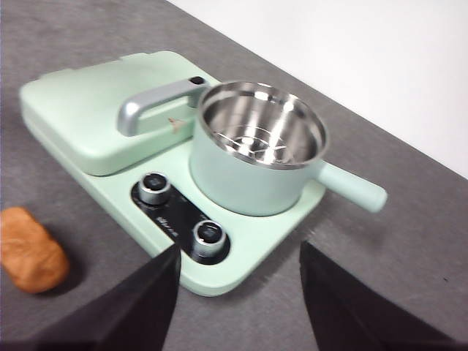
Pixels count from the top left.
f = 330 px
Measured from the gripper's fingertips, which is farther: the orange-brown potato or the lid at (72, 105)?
The lid

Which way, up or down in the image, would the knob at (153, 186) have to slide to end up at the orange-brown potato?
Down

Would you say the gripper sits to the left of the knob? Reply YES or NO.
NO

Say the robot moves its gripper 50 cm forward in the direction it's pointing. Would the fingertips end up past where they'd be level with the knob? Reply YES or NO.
YES

